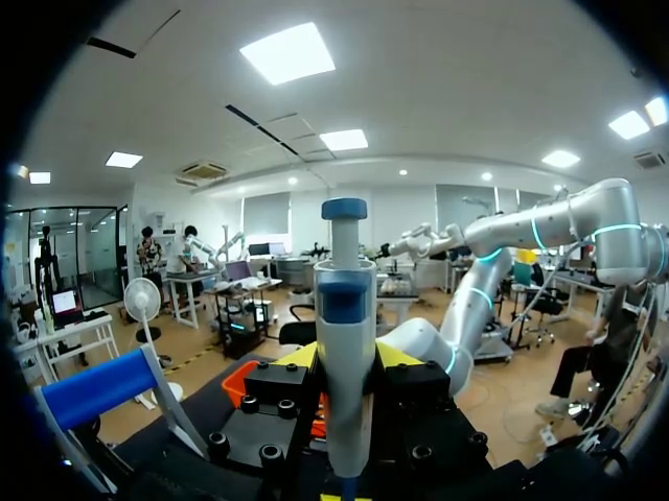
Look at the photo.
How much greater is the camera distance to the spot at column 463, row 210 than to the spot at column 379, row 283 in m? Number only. 2.73
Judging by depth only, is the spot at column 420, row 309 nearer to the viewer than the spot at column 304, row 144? no
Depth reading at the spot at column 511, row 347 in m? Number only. 1.83
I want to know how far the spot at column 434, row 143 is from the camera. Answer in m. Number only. 2.82
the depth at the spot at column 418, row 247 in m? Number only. 1.67
